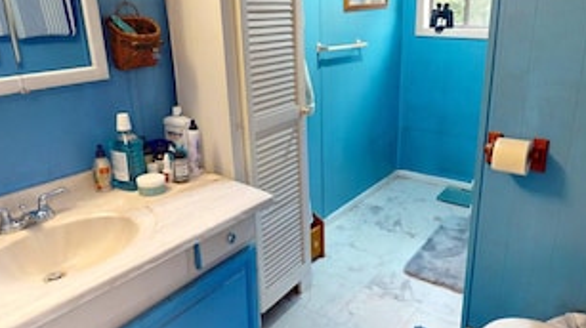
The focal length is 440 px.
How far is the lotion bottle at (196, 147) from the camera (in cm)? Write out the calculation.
Opposite edges: (192, 119), (197, 175)
True size ≈ 20.8 cm
Size in pixels = √((197 − 192)² + (175 − 119)²) = 56 px
Distance from the camera = focal length × true size ÷ size in pixels = 440 × 20.8 ÷ 56 = 163.4 cm
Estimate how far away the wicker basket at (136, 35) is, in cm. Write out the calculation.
Opposite edges: (128, 1), (128, 70)
True size ≈ 23.2 cm
Size in pixels = 70 − 1 = 69 px
Distance from the camera = focal length × true size ÷ size in pixels = 440 × 23.2 ÷ 69 = 147.9 cm
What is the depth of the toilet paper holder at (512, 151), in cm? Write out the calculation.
Opposite edges: (483, 151), (548, 159)
True size ≈ 21.8 cm
Size in pixels = √((548 − 483)² + (159 − 151)²) = 65 px
Distance from the camera = focal length × true size ÷ size in pixels = 440 × 21.8 ÷ 65 = 147.6 cm
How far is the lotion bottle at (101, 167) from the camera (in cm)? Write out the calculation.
Opposite edges: (100, 144), (100, 190)
True size ≈ 15.6 cm
Size in pixels = 190 − 144 = 46 px
Distance from the camera = focal length × true size ÷ size in pixels = 440 × 15.6 ÷ 46 = 149.2 cm
